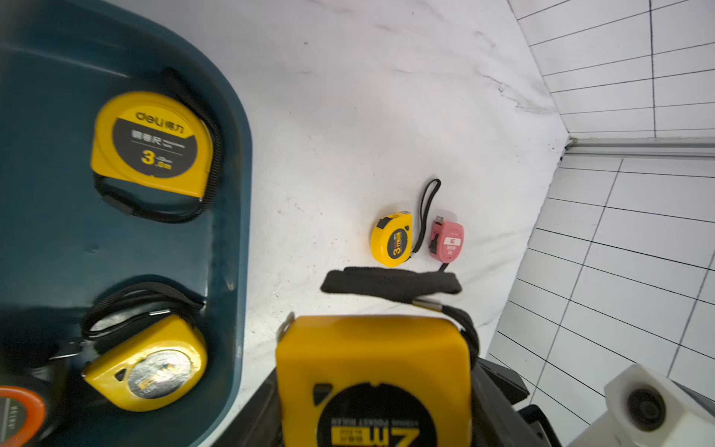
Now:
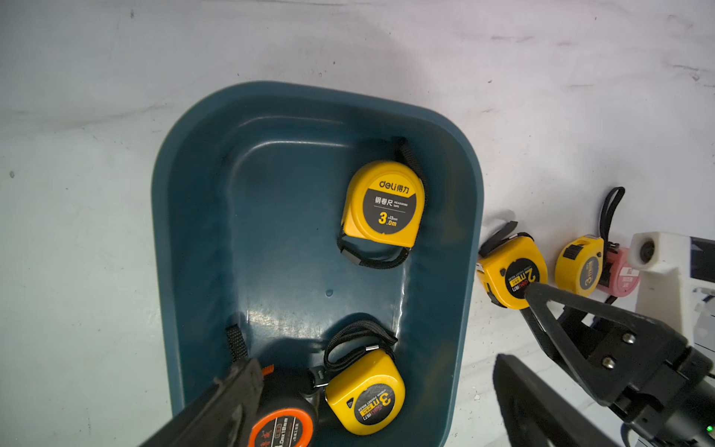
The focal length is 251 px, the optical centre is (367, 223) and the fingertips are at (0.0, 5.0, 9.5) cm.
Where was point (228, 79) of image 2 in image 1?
out of view
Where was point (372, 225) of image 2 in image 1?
[132, 164]
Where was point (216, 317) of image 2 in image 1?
out of view
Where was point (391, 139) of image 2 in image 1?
[165, 72]
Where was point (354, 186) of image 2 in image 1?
[99, 114]
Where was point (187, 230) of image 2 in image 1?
out of view
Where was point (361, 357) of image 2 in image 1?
[140, 323]
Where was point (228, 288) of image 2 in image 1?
out of view
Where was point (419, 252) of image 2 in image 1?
[221, 207]
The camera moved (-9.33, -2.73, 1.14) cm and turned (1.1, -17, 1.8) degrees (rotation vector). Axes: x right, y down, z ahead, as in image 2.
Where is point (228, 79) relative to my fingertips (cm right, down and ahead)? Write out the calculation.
In image 1: out of view, so can't triangulate
Estimated depth ≈ 14.9 cm
Right of the camera ≈ -8.3 cm
Down from the camera ≈ -8.1 cm
From the fingertips = (right, down, depth) - fingertips = (-8.3, -8.1, 14.9) - (0.0, 5.0, 9.5) = (-8.3, -13.1, 5.4) cm
Would the fingertips close on that exact spot? no
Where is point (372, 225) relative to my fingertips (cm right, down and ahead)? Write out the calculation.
In image 1: (132, 164)
Lens distortion: small
With the camera's turn undone = (132, 164) rotated by (-1.1, 17, -1.8) degrees = (243, 185)
Shift in x = 243 - 372 = -129 px
Pixels from centre = 243 - 367 = -124 px
Depth = (focal length · move right - pixels from centre · move ahead) / shift = (251 · (-9.33) - (-124) · 1.14) / (-129) = (-2341.83 - (-141.36)) / (-129) = -2200.47 / (-129) = 17.1 cm
Right of the camera = (x - centre x) · depth / focal length = (372 - 367) · 17.1 / 251 = 0.3 cm
Down from the camera = (y - centre y) · depth / focal length = (225 - 223) · 17.1 / 251 = 0.1 cm
From the fingertips = (right, down, depth) - fingertips = (0.3, 0.1, 17.1) - (0.0, 5.0, 9.5) = (0.3, -4.9, 7.6) cm
Would the fingertips close on that exact spot? no
